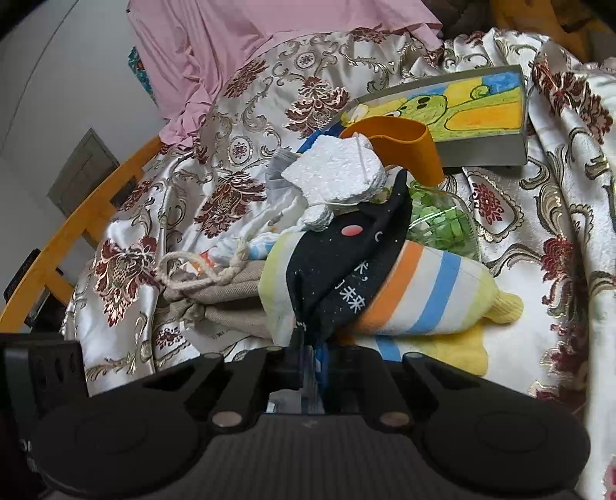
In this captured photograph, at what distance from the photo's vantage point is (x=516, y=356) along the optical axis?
0.438 ft

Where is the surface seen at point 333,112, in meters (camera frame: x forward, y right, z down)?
(0.552, 0.049, -0.335)

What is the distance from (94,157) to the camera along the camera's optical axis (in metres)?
1.25

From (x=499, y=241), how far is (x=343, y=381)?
0.581ft

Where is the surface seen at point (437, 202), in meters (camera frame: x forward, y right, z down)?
(0.173, 0.084, -0.043)

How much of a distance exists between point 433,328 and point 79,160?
2.01 metres

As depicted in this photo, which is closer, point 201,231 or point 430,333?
point 430,333

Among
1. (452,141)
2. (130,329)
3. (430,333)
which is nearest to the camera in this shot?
(430,333)

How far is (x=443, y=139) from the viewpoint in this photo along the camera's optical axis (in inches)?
9.30

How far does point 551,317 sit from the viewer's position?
12.9 cm

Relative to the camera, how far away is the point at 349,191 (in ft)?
0.52

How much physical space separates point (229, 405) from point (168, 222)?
463 millimetres

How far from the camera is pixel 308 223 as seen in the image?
171mm

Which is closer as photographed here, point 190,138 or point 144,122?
point 190,138

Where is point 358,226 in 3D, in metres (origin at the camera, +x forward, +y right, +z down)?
(0.155, 0.026, -0.023)

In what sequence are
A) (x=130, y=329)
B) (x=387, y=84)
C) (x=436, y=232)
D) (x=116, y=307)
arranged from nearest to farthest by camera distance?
(x=436, y=232)
(x=130, y=329)
(x=116, y=307)
(x=387, y=84)

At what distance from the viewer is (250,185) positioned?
48.1cm

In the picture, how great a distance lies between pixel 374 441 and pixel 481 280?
118mm

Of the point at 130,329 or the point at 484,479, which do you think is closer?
the point at 484,479

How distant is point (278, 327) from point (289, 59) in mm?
699

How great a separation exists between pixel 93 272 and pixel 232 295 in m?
0.35

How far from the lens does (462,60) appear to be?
36.6 centimetres

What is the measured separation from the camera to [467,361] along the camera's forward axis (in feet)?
0.42
